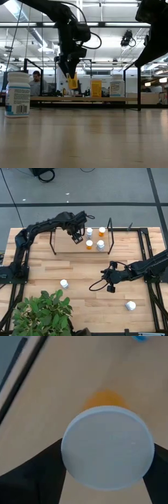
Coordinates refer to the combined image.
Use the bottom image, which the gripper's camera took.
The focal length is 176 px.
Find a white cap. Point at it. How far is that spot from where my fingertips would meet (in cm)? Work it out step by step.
Where the fingertips would meet: pixel (105, 448), depth ≈ 11.0 cm
White cap: pixel (107, 448), depth ≈ 8.0 cm
Ahead = object depth - fingertip depth = 8.0 - 11.0 = -3.0 cm
Right of the fingertips ≈ -0.2 cm
Down from the fingertips ≈ -0.5 cm
Total distance = √(ahead² + right² + down²) = √((-3.0)² + (-0.2)² + (-0.5)²) = 3.0 cm
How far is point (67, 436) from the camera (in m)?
0.081
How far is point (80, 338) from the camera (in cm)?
17.1
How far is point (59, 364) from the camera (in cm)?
17.8
